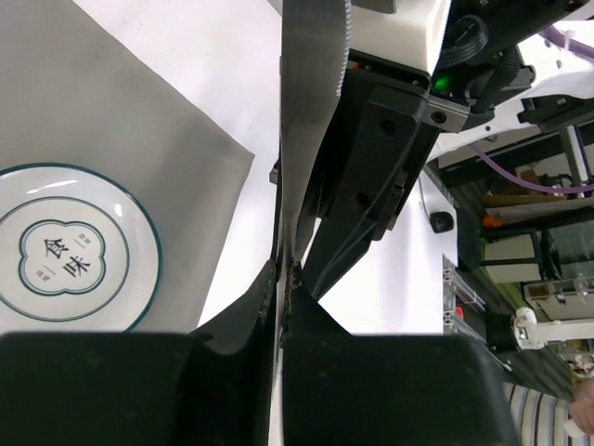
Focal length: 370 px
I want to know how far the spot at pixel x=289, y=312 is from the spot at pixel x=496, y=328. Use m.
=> 1.226 metres
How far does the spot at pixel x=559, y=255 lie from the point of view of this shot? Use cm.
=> 386.1 centimetres
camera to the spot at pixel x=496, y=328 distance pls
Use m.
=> 1.113 metres
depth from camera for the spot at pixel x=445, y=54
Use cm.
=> 18.1 centimetres
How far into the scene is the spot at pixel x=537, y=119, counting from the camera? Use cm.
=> 42.9 centimetres
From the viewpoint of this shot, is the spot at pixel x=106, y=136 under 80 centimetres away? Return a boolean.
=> True
